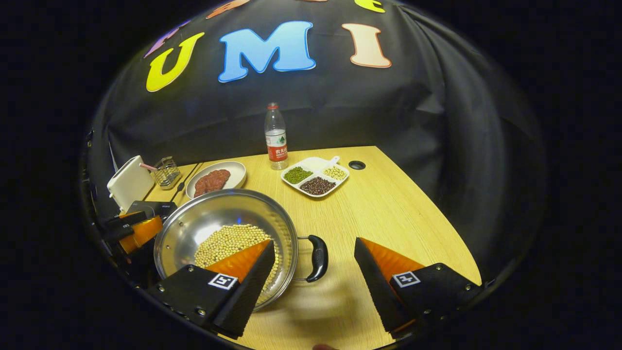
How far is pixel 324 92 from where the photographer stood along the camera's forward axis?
17.70 inches

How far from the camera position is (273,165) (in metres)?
0.453

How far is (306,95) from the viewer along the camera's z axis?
1.486 ft

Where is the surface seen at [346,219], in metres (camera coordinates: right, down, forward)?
(0.066, 0.091, 0.287)

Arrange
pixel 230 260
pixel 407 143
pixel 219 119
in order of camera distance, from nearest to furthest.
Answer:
pixel 230 260 < pixel 219 119 < pixel 407 143

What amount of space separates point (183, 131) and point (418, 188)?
0.839m

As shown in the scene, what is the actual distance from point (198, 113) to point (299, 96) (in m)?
0.382

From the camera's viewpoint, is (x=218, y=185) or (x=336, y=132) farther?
(x=336, y=132)

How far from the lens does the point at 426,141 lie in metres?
0.522

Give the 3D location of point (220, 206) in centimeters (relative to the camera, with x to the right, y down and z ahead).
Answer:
(-18.4, 6.3, 26.9)

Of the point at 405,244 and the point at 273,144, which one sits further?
the point at 273,144

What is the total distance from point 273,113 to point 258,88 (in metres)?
0.167

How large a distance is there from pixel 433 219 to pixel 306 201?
0.963 ft

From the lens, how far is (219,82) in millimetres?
377

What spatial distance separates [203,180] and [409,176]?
79.8 centimetres

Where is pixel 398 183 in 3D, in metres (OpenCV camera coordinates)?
(0.230, 0.014, 0.375)

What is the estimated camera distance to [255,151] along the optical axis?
552 millimetres

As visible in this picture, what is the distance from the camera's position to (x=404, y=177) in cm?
39.6

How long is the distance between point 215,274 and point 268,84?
55.8cm

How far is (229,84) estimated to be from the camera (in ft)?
1.282

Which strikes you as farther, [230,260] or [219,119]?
[219,119]

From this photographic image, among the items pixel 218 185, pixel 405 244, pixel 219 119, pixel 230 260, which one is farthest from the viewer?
pixel 219 119

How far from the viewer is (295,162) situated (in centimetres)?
49.7
